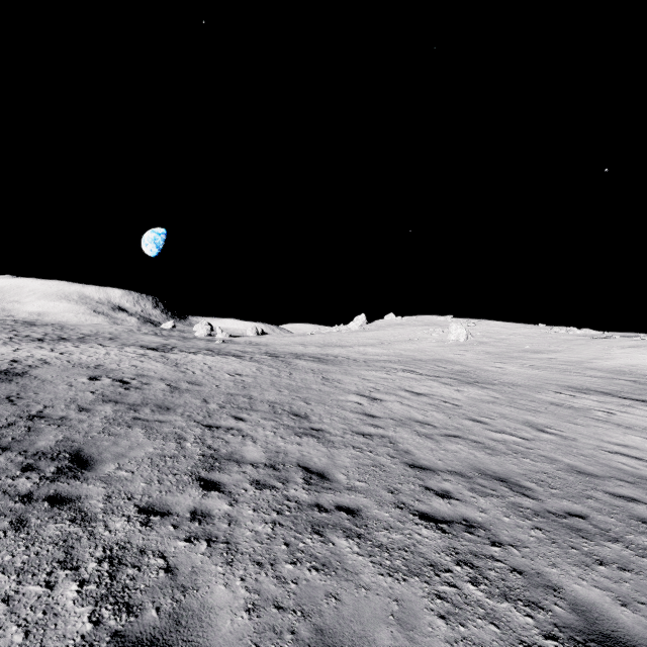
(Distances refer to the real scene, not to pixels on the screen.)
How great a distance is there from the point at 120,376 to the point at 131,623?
43.5 ft

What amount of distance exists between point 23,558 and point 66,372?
13.0 m

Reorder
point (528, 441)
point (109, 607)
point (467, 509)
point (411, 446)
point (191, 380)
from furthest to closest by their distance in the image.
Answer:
point (191, 380), point (528, 441), point (411, 446), point (467, 509), point (109, 607)

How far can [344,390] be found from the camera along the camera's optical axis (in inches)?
600

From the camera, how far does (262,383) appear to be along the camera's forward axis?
50.4ft

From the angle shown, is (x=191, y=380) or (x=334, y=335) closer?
(x=191, y=380)

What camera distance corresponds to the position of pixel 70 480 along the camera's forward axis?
16.5ft

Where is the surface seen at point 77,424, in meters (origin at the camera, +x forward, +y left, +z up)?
(7.67, 5.84, -2.39)

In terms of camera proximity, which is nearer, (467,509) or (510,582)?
(510,582)

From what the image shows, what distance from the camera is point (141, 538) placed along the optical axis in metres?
3.88

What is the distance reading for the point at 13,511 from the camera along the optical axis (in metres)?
4.13

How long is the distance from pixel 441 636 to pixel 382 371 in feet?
65.9

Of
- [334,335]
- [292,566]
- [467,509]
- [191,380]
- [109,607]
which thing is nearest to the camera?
[109,607]

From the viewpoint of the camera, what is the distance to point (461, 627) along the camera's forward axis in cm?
311

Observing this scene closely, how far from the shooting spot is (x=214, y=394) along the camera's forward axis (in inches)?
482

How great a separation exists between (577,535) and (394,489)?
2.79 metres

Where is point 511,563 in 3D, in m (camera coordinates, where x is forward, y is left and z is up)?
(4.16, -2.41, -3.08)

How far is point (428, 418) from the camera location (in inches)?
457

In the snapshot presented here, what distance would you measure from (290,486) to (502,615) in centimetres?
335

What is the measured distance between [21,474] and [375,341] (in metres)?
44.3

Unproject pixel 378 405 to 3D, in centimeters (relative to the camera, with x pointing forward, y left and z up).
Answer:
(1284, -219, -327)

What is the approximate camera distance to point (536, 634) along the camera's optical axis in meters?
3.12

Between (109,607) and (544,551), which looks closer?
(109,607)
